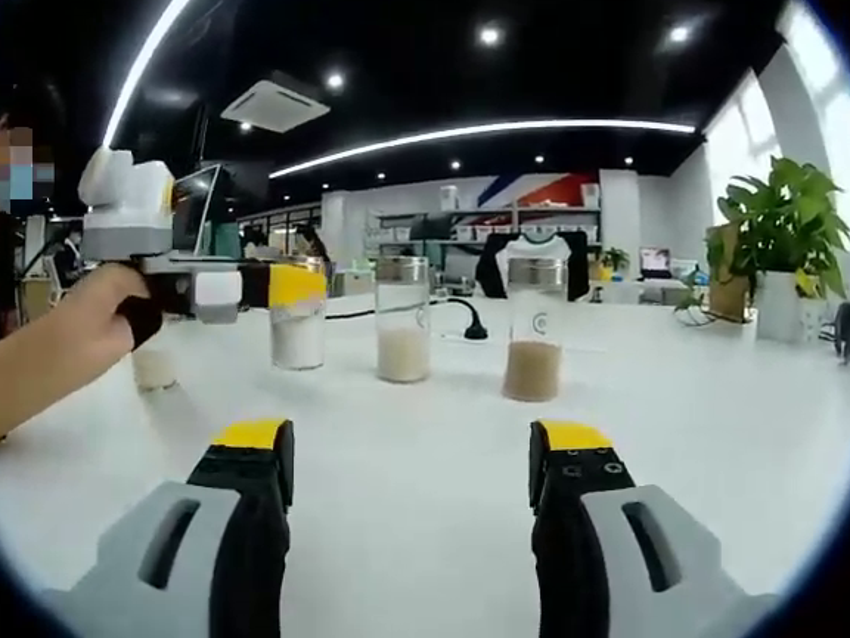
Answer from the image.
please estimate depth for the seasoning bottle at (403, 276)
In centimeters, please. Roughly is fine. 29
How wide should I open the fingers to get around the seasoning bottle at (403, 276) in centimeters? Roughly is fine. 5
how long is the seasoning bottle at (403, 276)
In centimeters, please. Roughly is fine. 12
